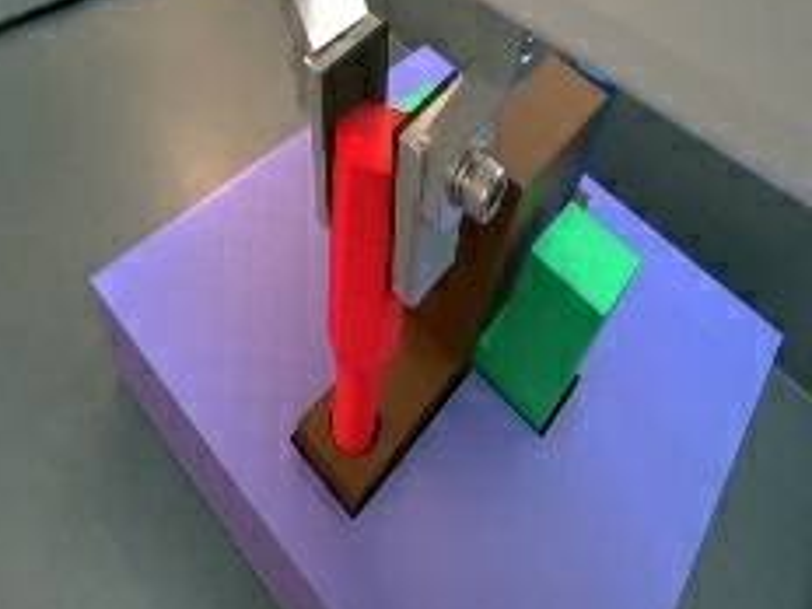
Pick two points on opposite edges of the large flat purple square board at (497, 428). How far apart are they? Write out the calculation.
Real size ≈ 24.4 cm
Endpoints: (271, 587), (713, 279)
Size in pixels = √((713 − 271)² + (587 − 279)²) = 539 px
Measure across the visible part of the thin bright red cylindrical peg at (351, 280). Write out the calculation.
Real size ≈ 1.7 cm
Endpoints: (330, 280), (390, 280)
Size in pixels = 390 − 330 = 60 px
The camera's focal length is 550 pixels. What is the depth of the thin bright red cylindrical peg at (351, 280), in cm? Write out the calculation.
Depth = focal length × real size ÷ size in pixels = 550 × 1.7 ÷ 60 = 15.6 cm
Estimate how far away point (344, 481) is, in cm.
19.2
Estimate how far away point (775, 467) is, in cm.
29.7
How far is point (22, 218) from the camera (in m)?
0.306
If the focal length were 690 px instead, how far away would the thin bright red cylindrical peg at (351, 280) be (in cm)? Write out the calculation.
Depth = focal length × real size ÷ size in pixels = 690 × 1.7 ÷ 60 = 19.6 cm
